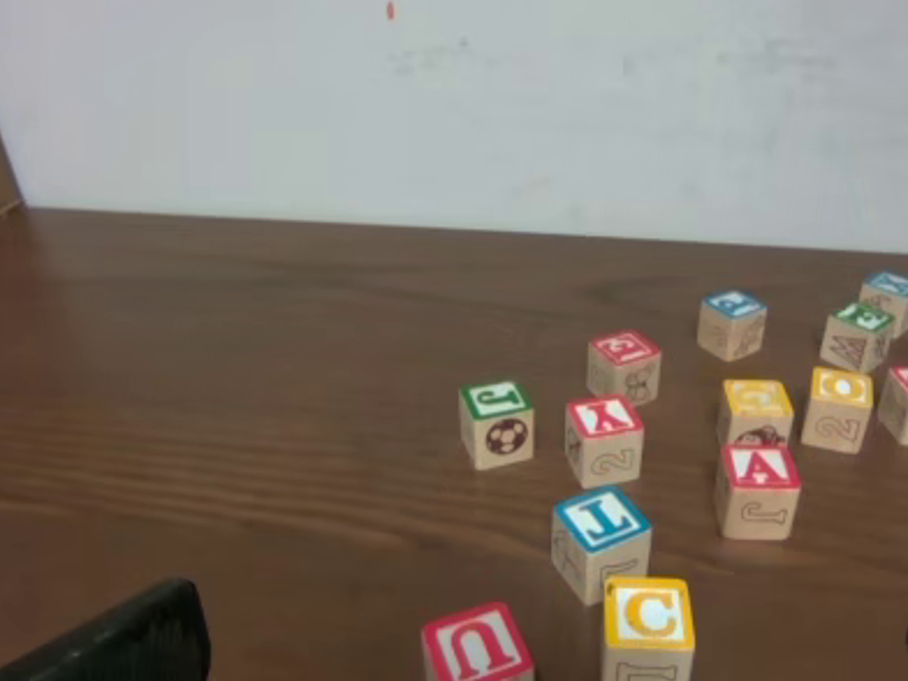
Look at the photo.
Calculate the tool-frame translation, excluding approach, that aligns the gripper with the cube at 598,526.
Right: 0.018 m, then down: 0.118 m

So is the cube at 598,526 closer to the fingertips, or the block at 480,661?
The block

